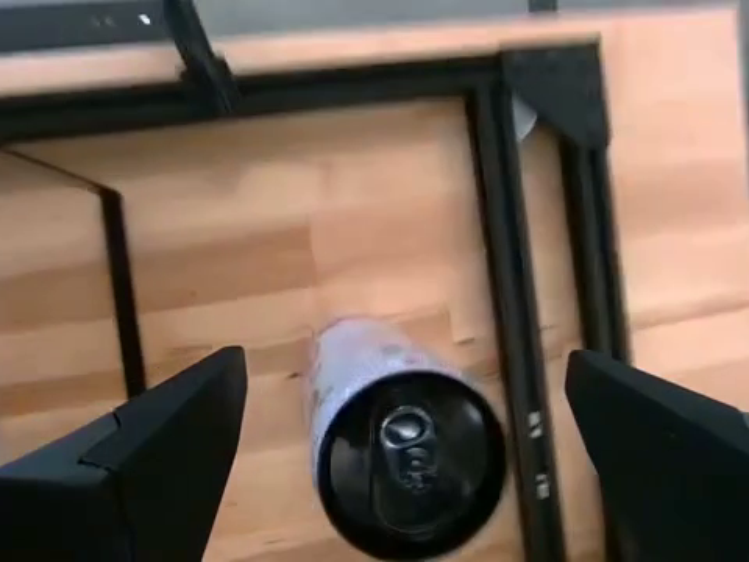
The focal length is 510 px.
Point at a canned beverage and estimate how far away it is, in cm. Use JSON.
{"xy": [404, 426], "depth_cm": 14.2}
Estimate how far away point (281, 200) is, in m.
0.287
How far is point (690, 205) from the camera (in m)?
0.323
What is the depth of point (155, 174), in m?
0.275
